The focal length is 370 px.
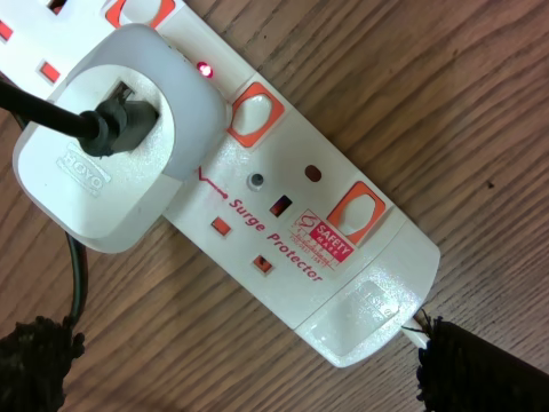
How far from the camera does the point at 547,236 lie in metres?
0.17

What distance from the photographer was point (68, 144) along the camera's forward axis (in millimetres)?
105

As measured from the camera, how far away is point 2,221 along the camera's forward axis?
17.2 centimetres

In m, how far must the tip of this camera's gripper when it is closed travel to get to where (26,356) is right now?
0.05

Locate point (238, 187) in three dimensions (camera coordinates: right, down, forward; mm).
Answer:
(-14, -7, 138)

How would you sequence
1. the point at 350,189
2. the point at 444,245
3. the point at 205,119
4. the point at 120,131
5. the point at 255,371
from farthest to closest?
the point at 255,371
the point at 444,245
the point at 350,189
the point at 205,119
the point at 120,131

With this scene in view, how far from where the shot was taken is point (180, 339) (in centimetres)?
18.6

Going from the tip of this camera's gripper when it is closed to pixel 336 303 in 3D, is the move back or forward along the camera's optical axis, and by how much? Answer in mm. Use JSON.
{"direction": "forward", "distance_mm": 53}

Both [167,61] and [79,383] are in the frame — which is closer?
[167,61]

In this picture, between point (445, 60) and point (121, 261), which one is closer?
point (445, 60)

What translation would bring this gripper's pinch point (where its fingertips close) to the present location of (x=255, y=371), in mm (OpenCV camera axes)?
(-4, 50, 95)

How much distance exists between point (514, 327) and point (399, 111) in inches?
4.52

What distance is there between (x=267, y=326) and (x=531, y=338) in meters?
0.12

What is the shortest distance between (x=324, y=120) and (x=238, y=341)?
0.11 meters

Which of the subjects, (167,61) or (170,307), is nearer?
(167,61)

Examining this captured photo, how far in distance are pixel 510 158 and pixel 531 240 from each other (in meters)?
0.04

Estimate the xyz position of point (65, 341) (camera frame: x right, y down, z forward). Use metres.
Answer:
(-0.053, 0.035, 0.091)

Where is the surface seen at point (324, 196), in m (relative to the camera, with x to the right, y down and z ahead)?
(0.018, -0.004, 0.139)

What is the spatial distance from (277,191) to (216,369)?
0.353 ft

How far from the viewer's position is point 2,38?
5.04 inches

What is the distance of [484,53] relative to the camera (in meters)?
0.15

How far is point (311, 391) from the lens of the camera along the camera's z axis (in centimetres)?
19.1

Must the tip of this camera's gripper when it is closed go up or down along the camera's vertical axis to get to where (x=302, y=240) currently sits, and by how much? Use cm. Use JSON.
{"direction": "up", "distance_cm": 2.1}

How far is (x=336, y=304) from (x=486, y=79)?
10.7cm

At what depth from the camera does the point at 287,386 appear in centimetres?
19.1

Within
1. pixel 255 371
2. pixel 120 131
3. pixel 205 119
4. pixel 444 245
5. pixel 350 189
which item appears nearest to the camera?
pixel 120 131

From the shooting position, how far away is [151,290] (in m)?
0.18
